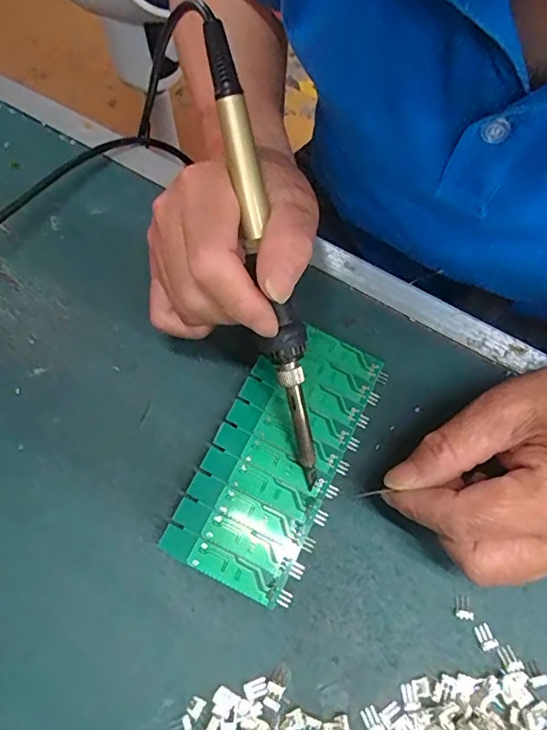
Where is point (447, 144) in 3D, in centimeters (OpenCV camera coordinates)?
(8.9, -11.3, 27.3)

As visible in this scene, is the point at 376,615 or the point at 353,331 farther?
the point at 353,331

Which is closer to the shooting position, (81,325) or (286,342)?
(286,342)

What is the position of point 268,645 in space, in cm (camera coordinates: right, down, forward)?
(-0.2, 13.3, 25.2)

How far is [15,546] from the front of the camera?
266 mm

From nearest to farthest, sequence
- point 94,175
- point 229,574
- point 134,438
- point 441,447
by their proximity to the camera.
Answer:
1. point 441,447
2. point 229,574
3. point 134,438
4. point 94,175

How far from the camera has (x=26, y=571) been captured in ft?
0.860

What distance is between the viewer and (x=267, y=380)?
0.286 meters

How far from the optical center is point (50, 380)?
298 mm

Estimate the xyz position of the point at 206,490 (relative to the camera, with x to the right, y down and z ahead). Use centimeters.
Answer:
(-3.3, 6.3, 26.5)

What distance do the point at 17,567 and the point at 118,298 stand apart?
0.152 meters

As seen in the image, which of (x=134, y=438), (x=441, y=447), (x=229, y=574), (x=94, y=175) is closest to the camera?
(x=441, y=447)

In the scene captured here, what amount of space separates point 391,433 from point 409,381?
3.2 centimetres

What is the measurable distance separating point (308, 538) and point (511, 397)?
118 millimetres

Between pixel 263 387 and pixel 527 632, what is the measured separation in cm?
17.5

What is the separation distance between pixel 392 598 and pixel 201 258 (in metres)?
0.186

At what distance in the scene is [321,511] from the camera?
0.891 ft

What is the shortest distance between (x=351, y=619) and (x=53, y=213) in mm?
289

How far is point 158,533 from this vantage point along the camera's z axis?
0.269 m

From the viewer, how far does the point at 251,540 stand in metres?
0.262

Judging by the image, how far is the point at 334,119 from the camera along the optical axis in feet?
1.060

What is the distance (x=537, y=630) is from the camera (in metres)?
0.256

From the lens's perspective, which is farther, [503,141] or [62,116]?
[62,116]
